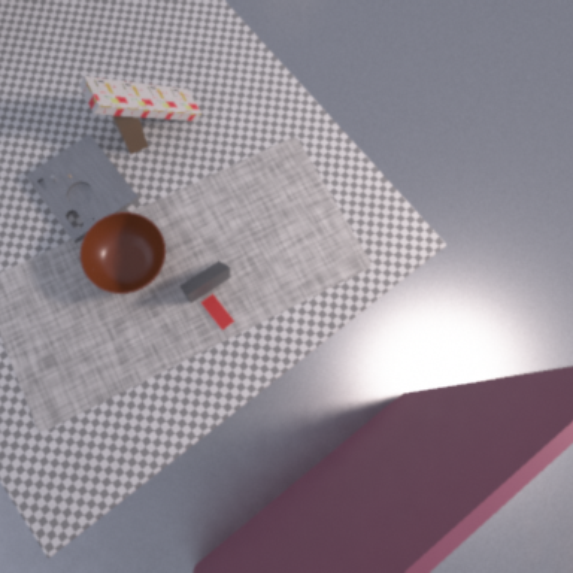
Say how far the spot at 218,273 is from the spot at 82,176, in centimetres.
33.5 cm

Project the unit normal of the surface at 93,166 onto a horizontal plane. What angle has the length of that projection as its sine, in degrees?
0 degrees

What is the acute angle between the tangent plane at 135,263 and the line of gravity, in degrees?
90 degrees

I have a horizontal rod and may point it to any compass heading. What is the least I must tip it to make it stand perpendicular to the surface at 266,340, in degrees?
90 degrees

